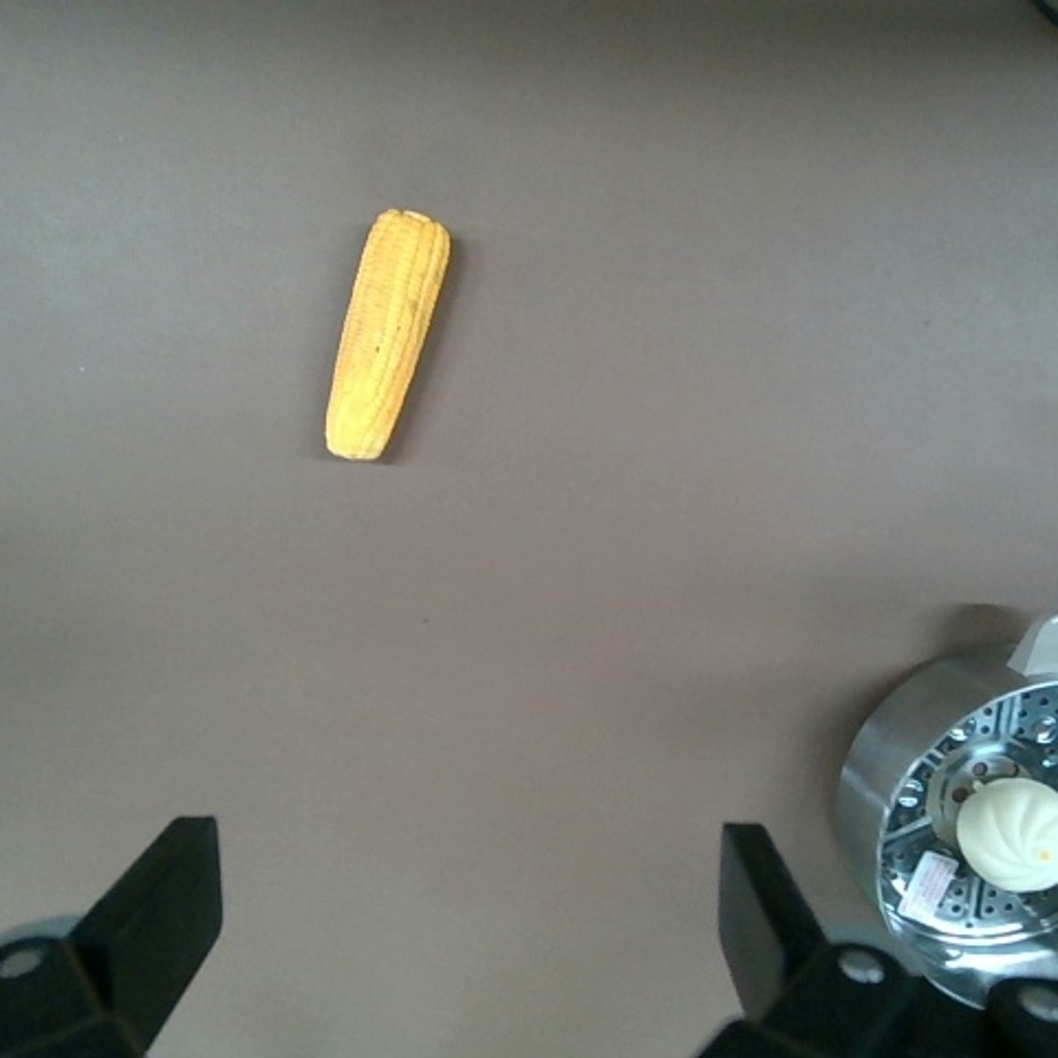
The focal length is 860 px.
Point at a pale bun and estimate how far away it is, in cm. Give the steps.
Position in the image: (1017, 832)
Endpoints: (992, 885), (1043, 783)
Span in pixels = sqrt((1043 - 992)^2 + (885 - 783)^2) = 114 px
Actual span ≈ 8.0 cm
Distance from the camera = focal length * actual span / span in pixels = 860 * 8.0 / 114 = 60.4 cm
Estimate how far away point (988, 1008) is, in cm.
9.9
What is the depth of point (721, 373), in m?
0.57
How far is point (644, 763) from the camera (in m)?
0.62
